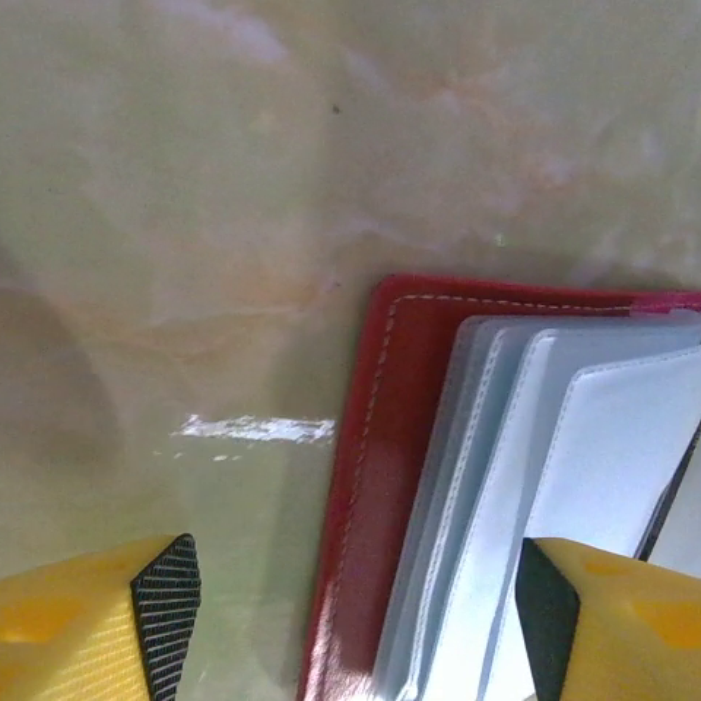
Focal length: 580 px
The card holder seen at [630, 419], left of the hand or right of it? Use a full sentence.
To grasp the card holder seen at [630, 419], the jaws have to slide right.
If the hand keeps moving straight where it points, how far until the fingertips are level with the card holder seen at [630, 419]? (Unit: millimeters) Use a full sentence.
Ignoring sideways offset, the card holder seen at [630, 419] is ahead of the fingertips along the tool axis by 25 millimeters.
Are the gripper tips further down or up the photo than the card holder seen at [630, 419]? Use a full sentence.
The gripper tips are further down in the photo.
